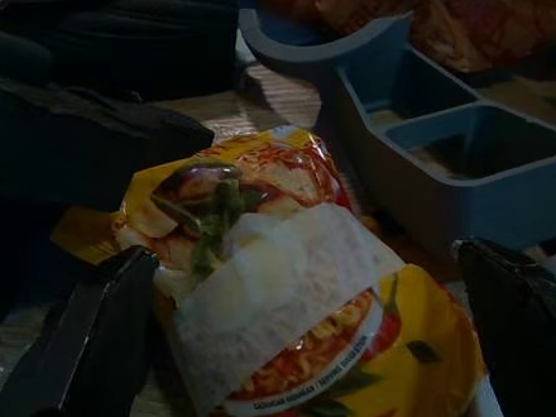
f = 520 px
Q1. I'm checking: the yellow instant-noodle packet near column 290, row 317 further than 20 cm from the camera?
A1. no

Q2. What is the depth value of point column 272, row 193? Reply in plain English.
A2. From where the picture was taken, point column 272, row 193 is about 13.1 cm away.

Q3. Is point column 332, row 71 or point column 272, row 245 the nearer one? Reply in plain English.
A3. Of point column 332, row 71 and point column 272, row 245, the lower depth value goes to point column 272, row 245.

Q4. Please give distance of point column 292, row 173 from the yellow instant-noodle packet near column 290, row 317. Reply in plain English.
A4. Measured point to point, point column 292, row 173 and the yellow instant-noodle packet near column 290, row 317 are 3.8 cm apart.

